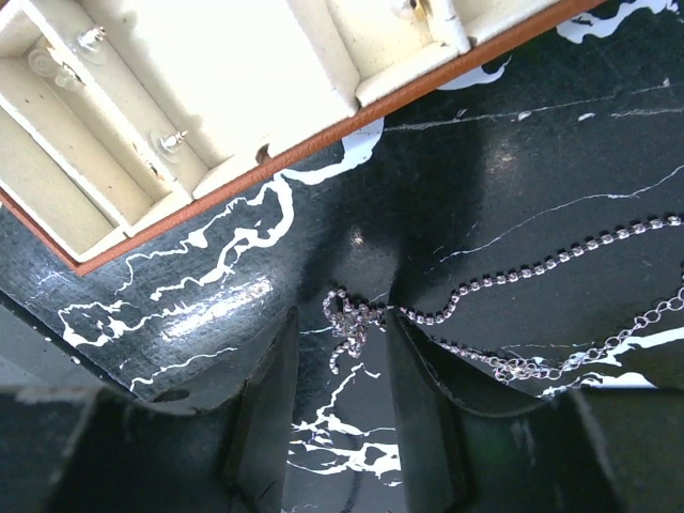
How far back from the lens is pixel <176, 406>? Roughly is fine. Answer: About 6 centimeters.
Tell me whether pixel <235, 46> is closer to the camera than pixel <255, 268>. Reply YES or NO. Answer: YES.
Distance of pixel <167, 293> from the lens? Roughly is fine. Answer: About 16 centimeters.
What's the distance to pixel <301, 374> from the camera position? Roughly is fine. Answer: About 18 centimeters.
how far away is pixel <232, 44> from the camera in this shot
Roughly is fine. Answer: About 10 centimeters.
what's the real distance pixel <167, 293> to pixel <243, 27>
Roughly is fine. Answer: About 10 centimeters.
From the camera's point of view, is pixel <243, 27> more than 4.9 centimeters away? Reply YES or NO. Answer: YES.
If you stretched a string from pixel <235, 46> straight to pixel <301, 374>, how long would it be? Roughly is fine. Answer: About 13 centimeters.
